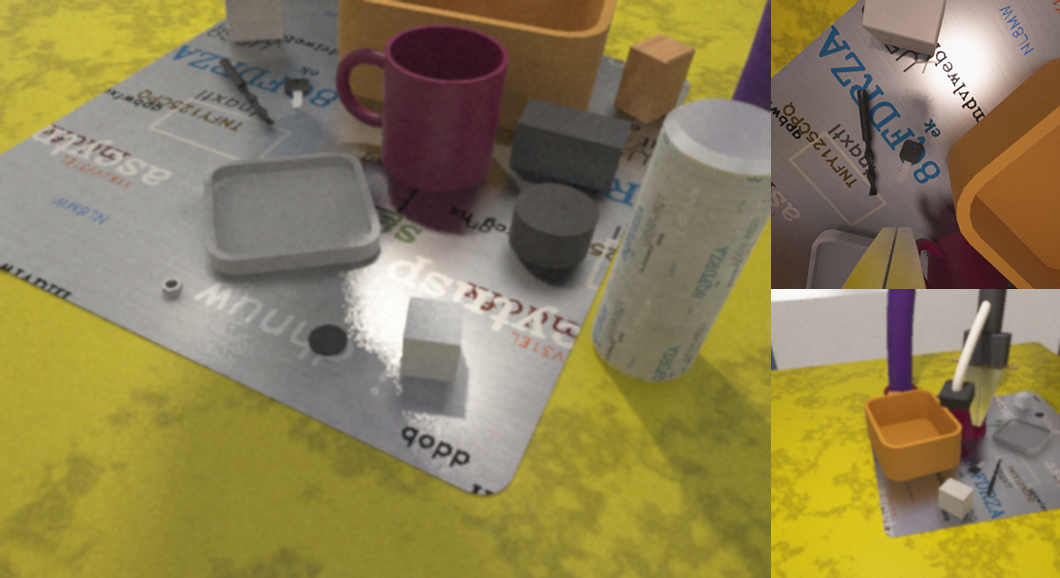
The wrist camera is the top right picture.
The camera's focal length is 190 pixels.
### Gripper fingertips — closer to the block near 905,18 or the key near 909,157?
the key

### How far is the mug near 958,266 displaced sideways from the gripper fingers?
3.9 centimeters right

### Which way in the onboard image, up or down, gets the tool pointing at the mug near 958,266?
down

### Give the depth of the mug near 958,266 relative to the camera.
16.2 centimeters

